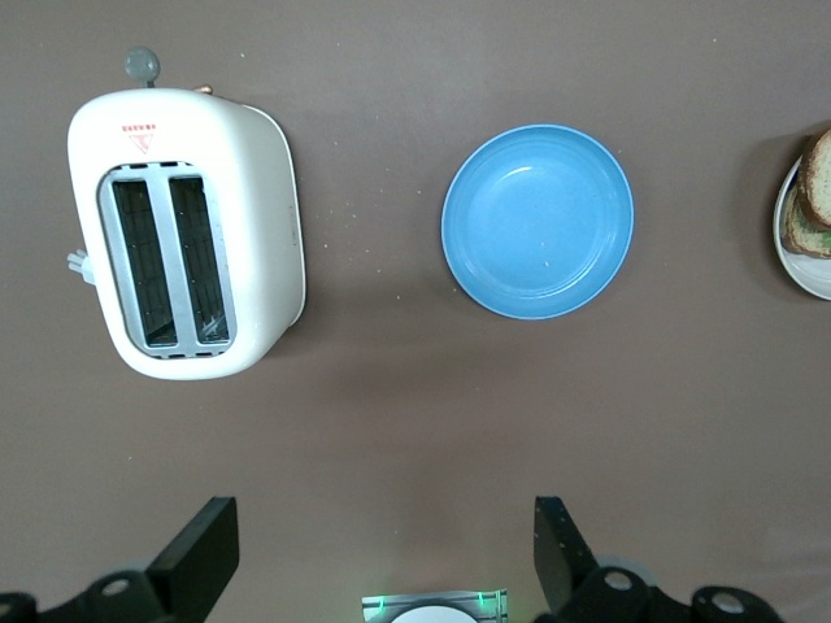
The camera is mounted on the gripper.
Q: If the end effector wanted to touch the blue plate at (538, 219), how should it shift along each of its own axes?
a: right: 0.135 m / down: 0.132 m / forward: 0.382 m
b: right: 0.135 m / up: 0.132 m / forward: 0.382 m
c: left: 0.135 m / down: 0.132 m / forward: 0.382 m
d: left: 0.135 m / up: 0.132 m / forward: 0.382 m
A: b
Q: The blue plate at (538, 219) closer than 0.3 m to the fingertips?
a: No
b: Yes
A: a
